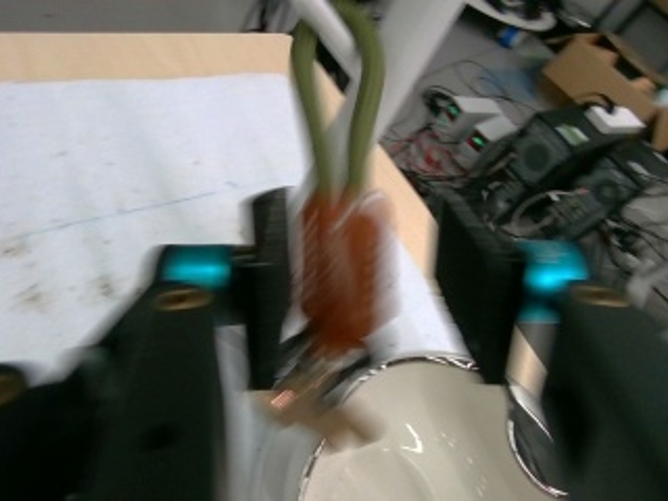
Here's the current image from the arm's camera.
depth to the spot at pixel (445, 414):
0.24 m
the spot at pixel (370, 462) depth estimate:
0.25 m
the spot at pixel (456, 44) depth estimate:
2.19 m
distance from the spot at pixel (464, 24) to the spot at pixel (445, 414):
2.57 m
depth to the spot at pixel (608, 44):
2.13 m
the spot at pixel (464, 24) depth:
2.38 m
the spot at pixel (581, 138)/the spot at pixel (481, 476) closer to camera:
The spot at pixel (481, 476)
